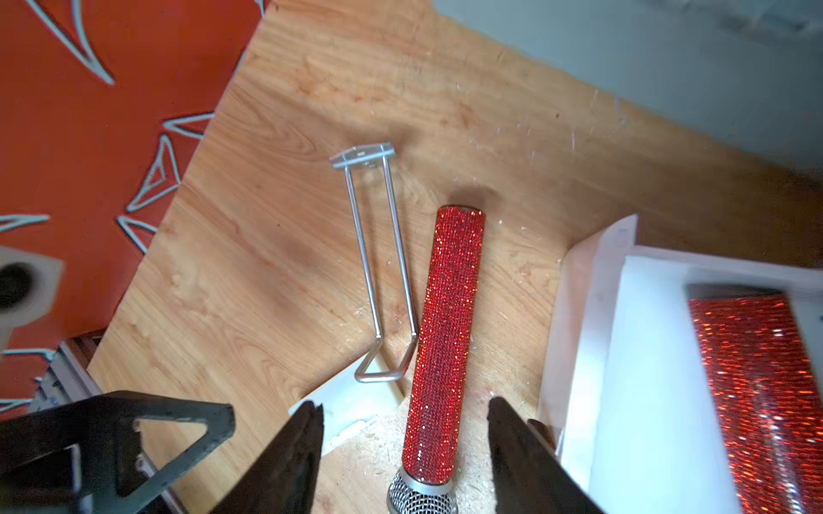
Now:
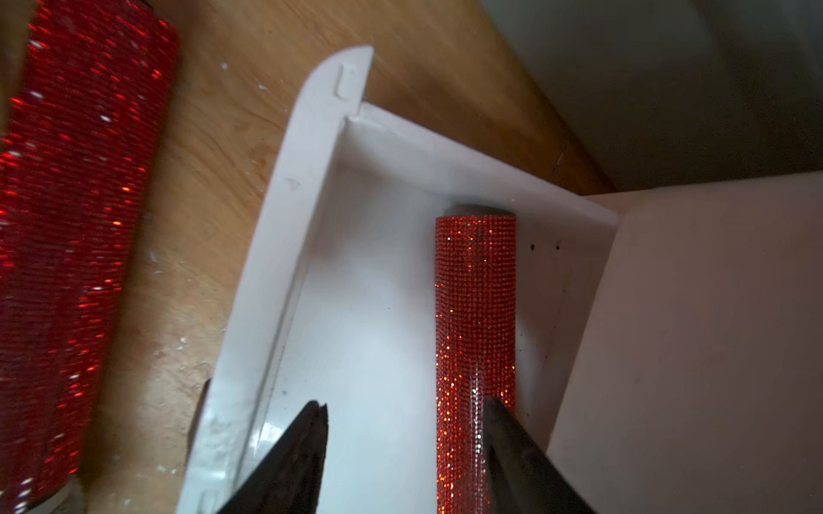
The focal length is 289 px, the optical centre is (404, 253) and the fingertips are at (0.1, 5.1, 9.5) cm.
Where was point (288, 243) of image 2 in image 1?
[600, 332]
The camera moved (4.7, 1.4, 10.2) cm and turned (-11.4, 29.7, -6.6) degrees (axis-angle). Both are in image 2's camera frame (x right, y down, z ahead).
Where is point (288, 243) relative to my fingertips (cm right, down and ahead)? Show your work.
Same point in image 1: (600, 332)
Lens distortion: small
With the camera's turn undone = (600, 332) rotated by (11.4, -29.7, 6.6) degrees = (418, 274)
Disparity in x = 418 - 288 = 130 px
Pixels from centre = 418 - 404 = 14 px
Depth = (focal length × move right - pixels from centre × move ahead) / disparity = (289 × 4.7 - 14 × 10.2) / 130 = (1358.3 - 142.8) / 130 = 1215.5 / 130 = 9.3 cm
Right of the camera = (x - centre x) × depth / focal length = (288 - 404) × 9.3 / 289 = -3.7 cm
Down from the camera = (y - centre y) × depth / focal length = (243 - 253) × 9.3 / 289 = -0.3 cm
From the fingertips = (right, down, depth) - fingertips = (-3.7, -0.3, 9.3) - (0.1, 5.1, 9.5) = (-3.8, -5.4, -0.2) cm
Between the fingers? no
